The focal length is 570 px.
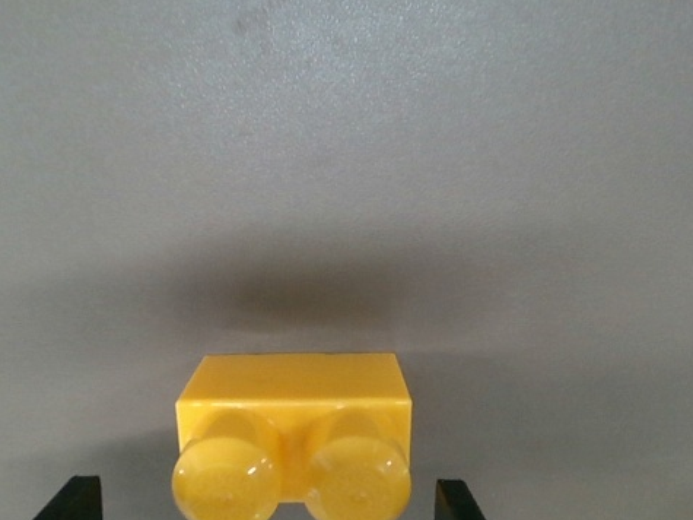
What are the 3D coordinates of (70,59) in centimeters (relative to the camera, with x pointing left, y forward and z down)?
(8.1, 16.2, -5.9)

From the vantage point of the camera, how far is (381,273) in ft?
0.582

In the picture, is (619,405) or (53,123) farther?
(619,405)

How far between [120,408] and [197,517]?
67 mm

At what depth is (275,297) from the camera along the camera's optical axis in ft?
0.581

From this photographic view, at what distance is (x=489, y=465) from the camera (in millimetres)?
191

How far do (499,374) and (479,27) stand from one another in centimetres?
10.6

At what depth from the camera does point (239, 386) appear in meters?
0.153

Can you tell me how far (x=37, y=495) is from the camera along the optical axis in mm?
185

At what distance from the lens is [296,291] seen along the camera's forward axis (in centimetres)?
17.7

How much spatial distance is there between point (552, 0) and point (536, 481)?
0.151 m

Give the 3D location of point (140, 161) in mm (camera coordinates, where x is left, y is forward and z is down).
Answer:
(62, 168, -30)

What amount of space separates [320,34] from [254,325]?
0.293ft

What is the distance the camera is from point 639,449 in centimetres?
19.2

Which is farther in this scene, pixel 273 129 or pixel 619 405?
pixel 619 405

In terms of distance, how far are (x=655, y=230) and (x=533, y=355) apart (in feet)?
0.174

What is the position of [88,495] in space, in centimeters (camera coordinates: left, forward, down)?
(6.5, 13.5, 5.9)

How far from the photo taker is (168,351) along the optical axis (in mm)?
178

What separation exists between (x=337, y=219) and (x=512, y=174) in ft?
0.178

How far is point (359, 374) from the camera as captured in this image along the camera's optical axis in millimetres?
163
